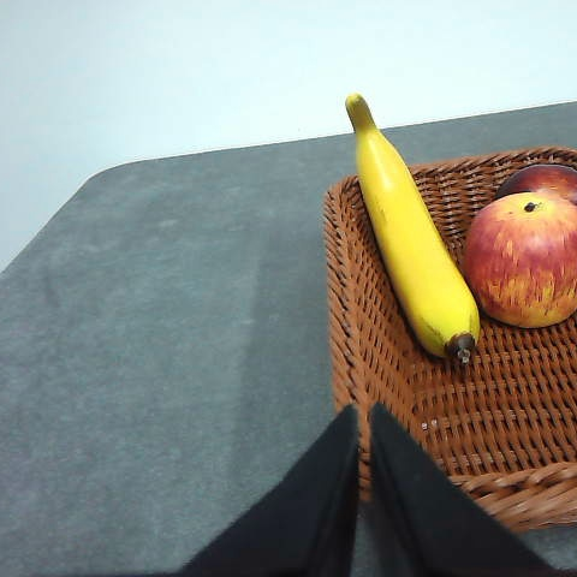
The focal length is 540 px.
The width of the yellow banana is 3.6 centimetres.
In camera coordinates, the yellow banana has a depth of 28.4 centimetres.
